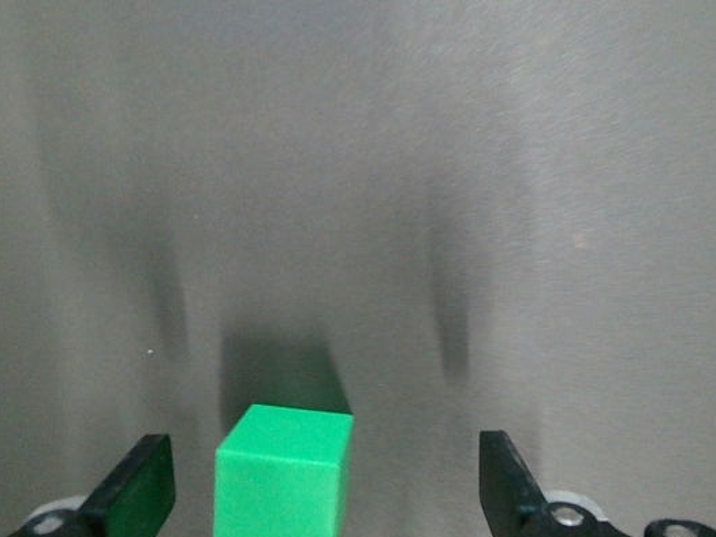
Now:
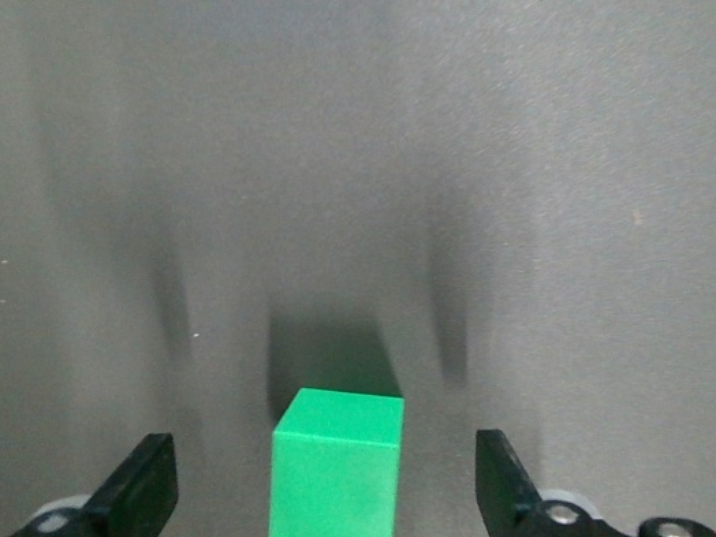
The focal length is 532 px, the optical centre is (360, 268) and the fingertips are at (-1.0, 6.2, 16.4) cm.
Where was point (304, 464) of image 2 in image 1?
[248, 483]
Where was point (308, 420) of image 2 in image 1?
[252, 438]
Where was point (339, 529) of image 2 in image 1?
out of view
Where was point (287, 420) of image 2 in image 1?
[232, 438]
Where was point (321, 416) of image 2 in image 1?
[266, 434]
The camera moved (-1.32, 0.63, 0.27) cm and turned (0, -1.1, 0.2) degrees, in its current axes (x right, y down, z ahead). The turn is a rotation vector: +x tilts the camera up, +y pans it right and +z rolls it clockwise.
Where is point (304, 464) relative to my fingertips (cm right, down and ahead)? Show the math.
In image 1: (248, 483)
Lens distortion: small
Without the rotation = (248, 483) rotated by (0, 1.1, -0.2) degrees = (259, 483)
Disparity in x = 259 − 304 = -45 px
Pixels from centre = 259 − 360 = -101 px
Depth = (focal length × move right − pixels from centre × move ahead) ÷ disparity = (532 × (-1.32) − (-101) × 0.27) ÷ (-45) = (-702.24 − (-27.27)) ÷ (-45) = -674.97 ÷ (-45) = 15.0 cm
Right of the camera = (x − centre x) × depth ÷ focal length = (304 − 360) × 15.0 ÷ 532 = -1.6 cm
Down from the camera = (y − centre y) × depth ÷ focal length = (464 − 268) × 15.0 ÷ 532 = 5.5 cm
Offset = (right, down, depth) − fingertips = (-1.6, 5.5, 15.0) − (-1.0, 6.2, 16.4) = (-0.6, -0.7, -1.4) cm
If I closed now, would that point be between the fingertips? yes
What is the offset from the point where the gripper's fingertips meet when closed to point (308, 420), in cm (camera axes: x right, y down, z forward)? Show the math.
In image 1: (252, 438)
Lens distortion: small
Without the rotation = (252, 438) rotated by (0, 1.1, -0.2) degrees = (263, 438)
Disparity in x = 263 − 308 = -45 px
Pixels from centre = 263 − 360 = -97 px
Depth = (focal length × move right − pixels from centre × move ahead) ÷ disparity = (532 × (-1.32) − (-97) × 0.27) ÷ (-45) = (-702.24 − (-26.19)) ÷ (-45) = -676.05 ÷ (-45) = 15.0 cm
Right of the camera = (x − centre x) × depth ÷ focal length = (308 − 360) × 15.0 ÷ 532 = -1.5 cm
Down from the camera = (y − centre y) × depth ÷ focal length = (420 − 268) × 15.0 ÷ 532 = 4.3 cm
Offset = (right, down, depth) − fingertips = (-1.5, 4.3, 15.0) − (-1.0, 6.2, 16.4) = (-0.5, -1.9, -1.4) cm
If I closed now, would that point be between the fingertips? no
